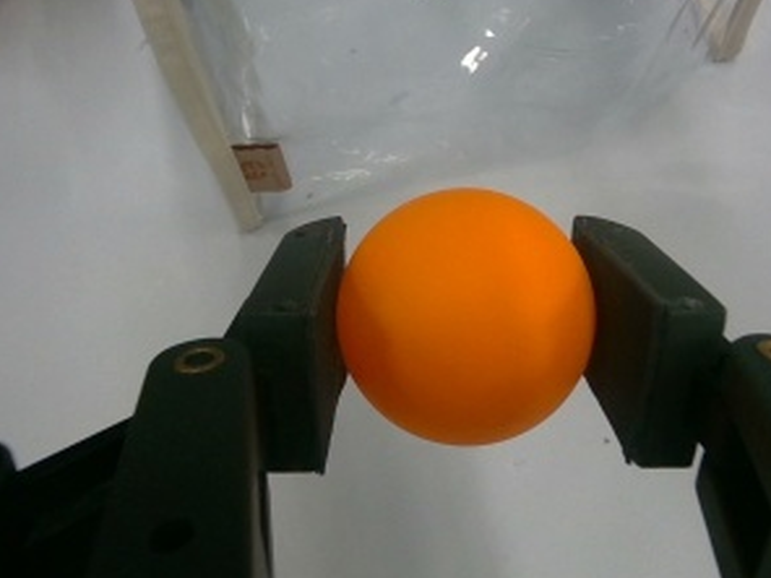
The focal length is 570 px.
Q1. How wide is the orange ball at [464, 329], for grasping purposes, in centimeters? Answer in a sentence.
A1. I'd estimate 4.1cm.

